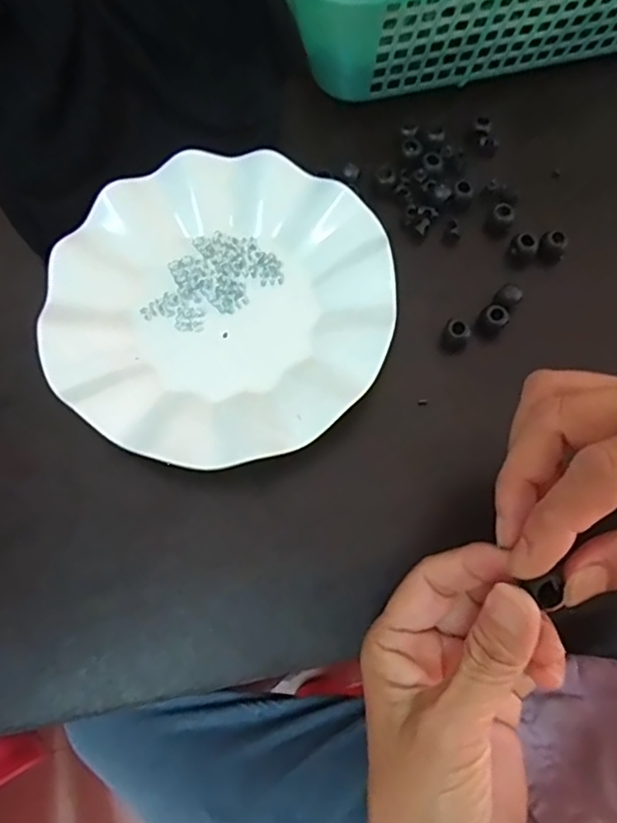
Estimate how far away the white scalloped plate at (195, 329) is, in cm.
32.8
